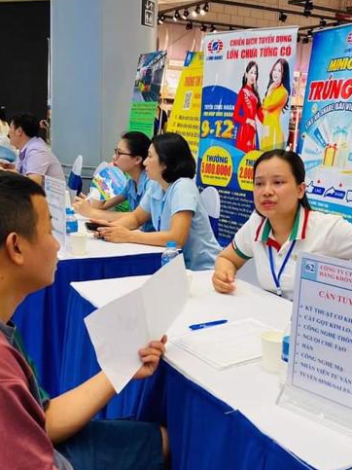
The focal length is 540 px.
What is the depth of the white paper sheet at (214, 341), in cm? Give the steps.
Edges: (177, 347), (268, 327)
Physical span across the view: about 26.2 cm
Span in the image = sqrt((268 - 177)^2 + (347 - 327)^2) = 93 px
Distance from the camera = focal length * physical span / span in the image = 540 * 26.2 / 93 = 152.1 cm
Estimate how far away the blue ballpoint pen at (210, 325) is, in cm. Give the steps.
Edges: (188, 328), (228, 320)
Physical span across the view: about 12.4 cm
Span in the image = sqrt((228 - 188)^2 + (328 - 320)^2) = 41 px
Distance from the camera = focal length * physical span / span in the image = 540 * 12.4 / 41 = 163.3 cm
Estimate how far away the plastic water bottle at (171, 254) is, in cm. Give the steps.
Edges: (174, 240), (163, 266)
Physical span across the view: about 11.8 cm
Span in the image = sqrt((174 - 163)^2 + (266 - 240)^2) = 28 px
Distance from the camera = focal length * physical span / span in the image = 540 * 11.8 / 28 = 227.6 cm
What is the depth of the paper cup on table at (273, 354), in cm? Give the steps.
Edges: (272, 330), (271, 372)
Physical span across the view: about 10.5 cm
Span in the image = sqrt((272 - 271)^2 + (372 - 330)^2) = 42 px
Distance from the camera = focal length * physical span / span in the image = 540 * 10.5 / 42 = 135.0 cm
